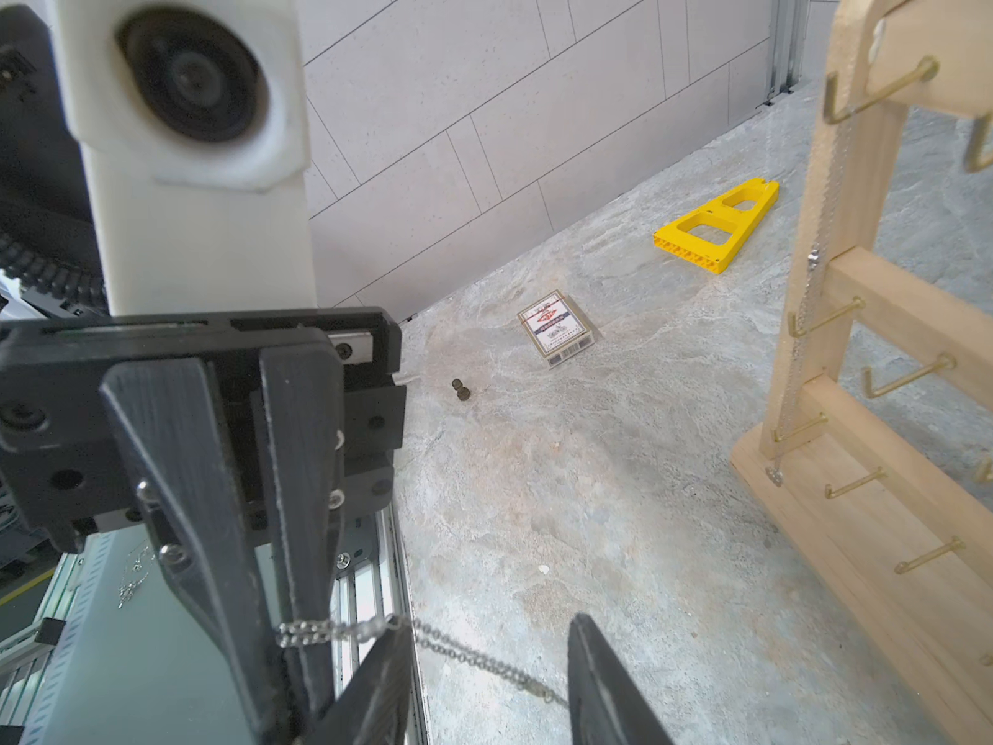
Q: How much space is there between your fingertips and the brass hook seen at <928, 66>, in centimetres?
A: I'd put it at 19.5 centimetres.
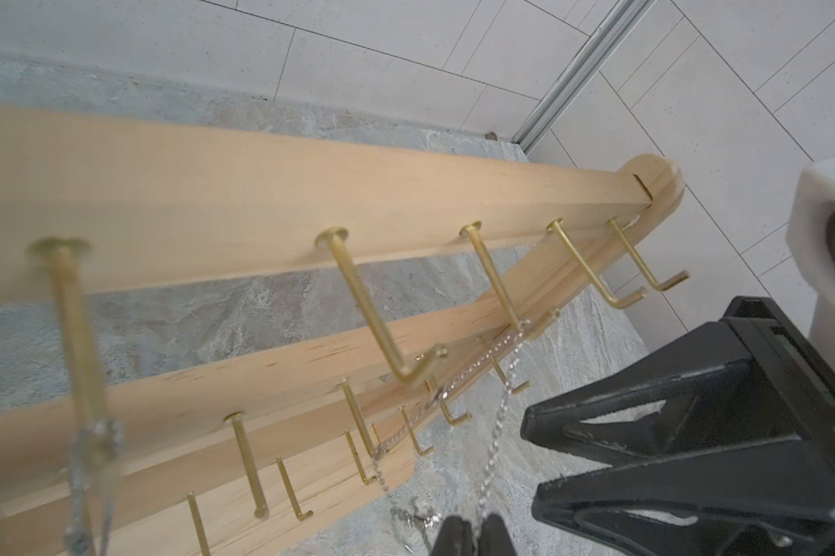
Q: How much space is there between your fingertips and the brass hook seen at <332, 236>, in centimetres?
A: I'd put it at 6.5 centimetres.
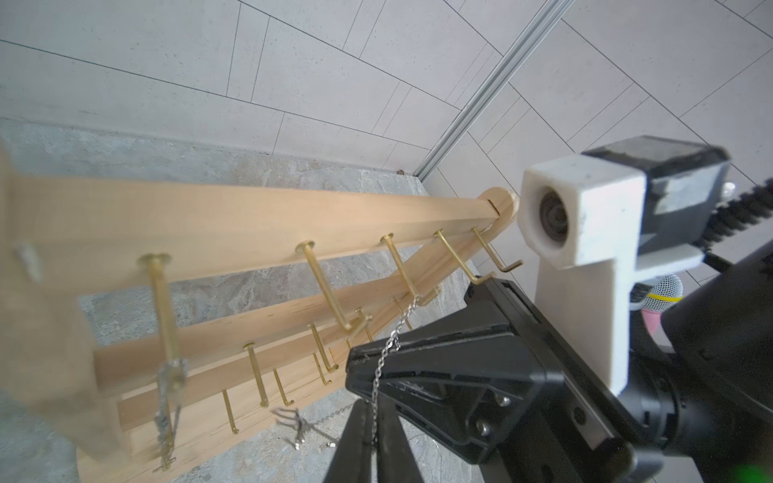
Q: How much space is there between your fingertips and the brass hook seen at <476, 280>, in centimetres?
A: I'd put it at 9.2 centimetres.
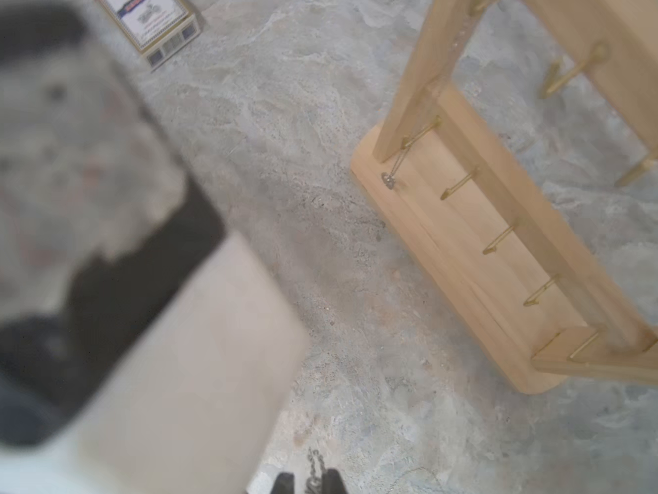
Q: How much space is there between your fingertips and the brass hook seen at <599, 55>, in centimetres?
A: I'd put it at 17.6 centimetres.
